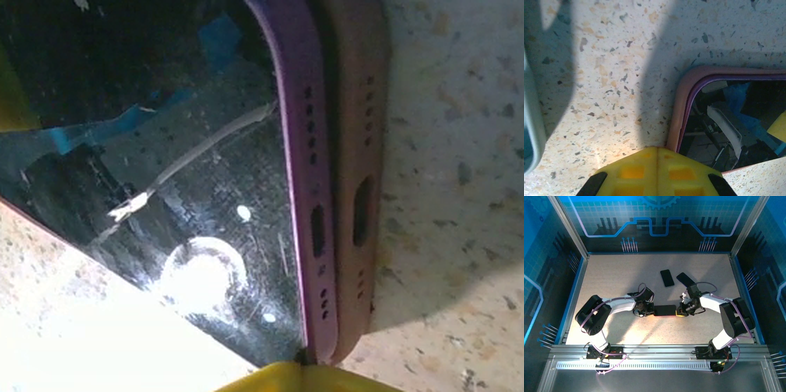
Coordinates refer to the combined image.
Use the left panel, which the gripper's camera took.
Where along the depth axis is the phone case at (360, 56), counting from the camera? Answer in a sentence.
Relative to the camera, the phone case at (360, 56) sits at a depth of 0.068 meters.
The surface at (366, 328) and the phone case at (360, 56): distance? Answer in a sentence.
A straight line from the surface at (366, 328) to the phone case at (360, 56) would be 0.053 meters long.
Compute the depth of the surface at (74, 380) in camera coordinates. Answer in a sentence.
The camera is separated from the surface at (74, 380) by 0.223 meters.
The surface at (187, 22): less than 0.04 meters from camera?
nope
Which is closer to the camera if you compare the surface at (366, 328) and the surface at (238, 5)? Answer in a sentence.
Of the two, the surface at (366, 328) and the surface at (238, 5), the one nearest the camera is the surface at (238, 5).
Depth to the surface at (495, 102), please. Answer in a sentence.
The surface at (495, 102) sits 0.068 meters from the camera.
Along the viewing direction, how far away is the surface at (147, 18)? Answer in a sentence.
Measured from the camera, the surface at (147, 18) is 0.082 meters away.
